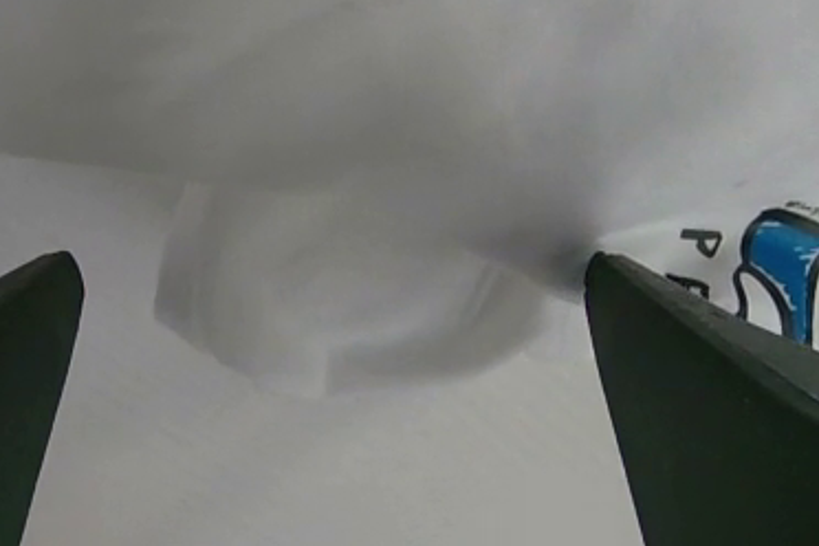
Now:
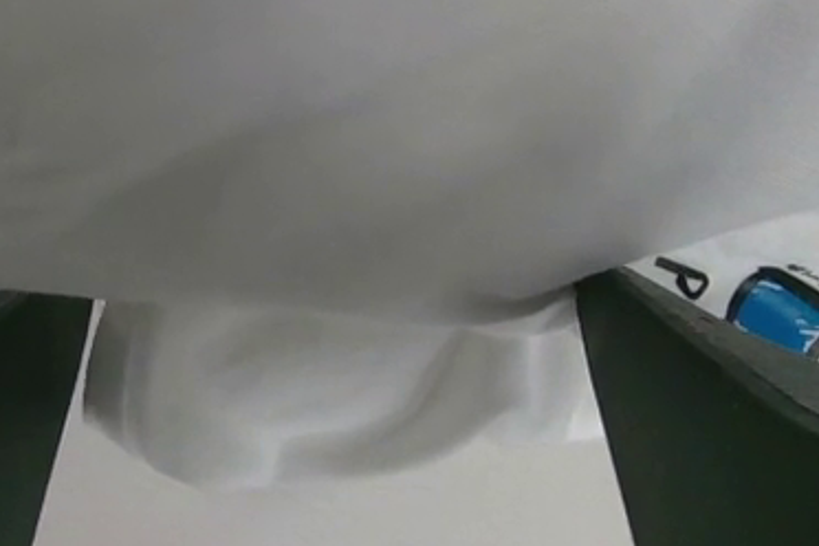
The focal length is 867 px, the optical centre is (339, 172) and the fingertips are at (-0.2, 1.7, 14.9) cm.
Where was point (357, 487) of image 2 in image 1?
[399, 404]
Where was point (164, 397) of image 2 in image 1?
[230, 288]
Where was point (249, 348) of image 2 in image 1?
[310, 247]
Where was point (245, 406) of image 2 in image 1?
[301, 305]
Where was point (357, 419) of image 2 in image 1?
[401, 331]
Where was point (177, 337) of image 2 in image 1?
[246, 230]
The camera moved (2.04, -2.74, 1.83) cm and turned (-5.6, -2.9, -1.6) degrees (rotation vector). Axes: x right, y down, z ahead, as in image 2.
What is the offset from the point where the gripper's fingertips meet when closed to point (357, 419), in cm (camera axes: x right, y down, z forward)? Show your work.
In image 1: (401, 331)
Lens distortion: small
With the camera's turn undone = (401, 331) rotated by (5.6, 2.9, 1.6) degrees = (441, 247)
Parallax in y = 247 − 419 = -172 px
Pixels from centre = 247 − 172 = 75 px
Depth = (focal length × move down − pixels from centre × move ahead) / parallax = (867 × (-2.74) − 75 × 1.83) / (-172) = (-2375.58 − 137.25) / (-172) = -2512.83 / (-172) = 14.6 cm
Right of the camera = (x − centre x) × depth / focal length = (357 − 339) × 14.6 / 867 = 0.3 cm
Down from the camera = (y − centre y) × depth / focal length = (419 − 172) × 14.6 / 867 = 4.2 cm
Offset = (right, down, depth) − fingertips = (0.3, 4.2, 14.6) − (-0.2, 1.7, 14.9) = (0.5, 2.5, -0.3) cm
If I closed now, would that point be between the fingertips? maybe
